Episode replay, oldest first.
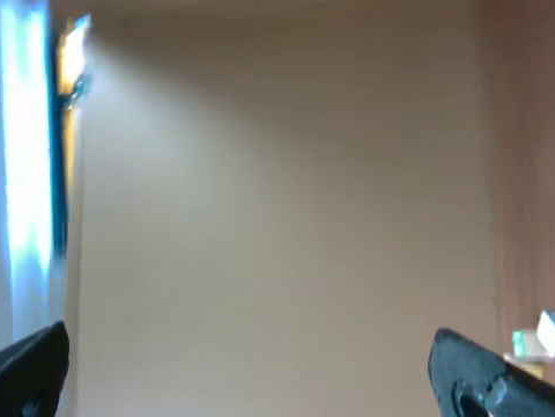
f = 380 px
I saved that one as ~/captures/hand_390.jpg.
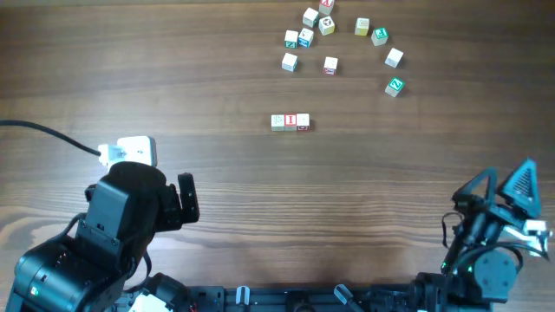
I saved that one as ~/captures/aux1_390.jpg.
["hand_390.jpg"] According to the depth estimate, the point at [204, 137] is 68.0 cm from the camera.
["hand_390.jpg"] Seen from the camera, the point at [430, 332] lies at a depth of 61.8 cm.
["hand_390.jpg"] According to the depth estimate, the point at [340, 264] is 64.0 cm from the camera.
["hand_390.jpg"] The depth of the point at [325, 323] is 63.7 cm.
